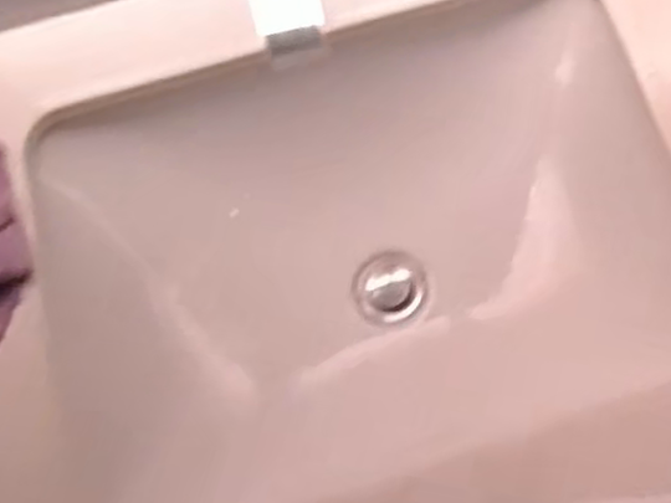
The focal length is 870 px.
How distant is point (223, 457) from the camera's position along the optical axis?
0.825 m

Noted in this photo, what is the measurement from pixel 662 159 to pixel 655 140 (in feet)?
0.053

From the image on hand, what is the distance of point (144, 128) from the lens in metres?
0.778

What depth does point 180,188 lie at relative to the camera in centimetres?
78.3

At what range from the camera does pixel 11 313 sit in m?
0.693

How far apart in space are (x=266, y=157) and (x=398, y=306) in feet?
0.587

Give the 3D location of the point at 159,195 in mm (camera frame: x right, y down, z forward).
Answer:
(-139, -48, 774)

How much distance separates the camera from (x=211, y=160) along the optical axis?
79.3 centimetres

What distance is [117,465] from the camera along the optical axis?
80.4cm

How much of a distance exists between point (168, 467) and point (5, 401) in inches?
5.95

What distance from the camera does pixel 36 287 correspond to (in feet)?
2.302

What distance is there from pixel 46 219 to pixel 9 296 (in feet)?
0.217

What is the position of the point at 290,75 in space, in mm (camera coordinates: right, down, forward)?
(-35, -160, 802)

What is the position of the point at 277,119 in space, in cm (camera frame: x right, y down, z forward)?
(-4.6, -11.9, 80.4)

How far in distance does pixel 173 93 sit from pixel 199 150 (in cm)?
5.5

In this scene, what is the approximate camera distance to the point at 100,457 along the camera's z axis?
0.796 m

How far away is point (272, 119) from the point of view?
0.803m

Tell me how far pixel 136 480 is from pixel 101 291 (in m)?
0.171
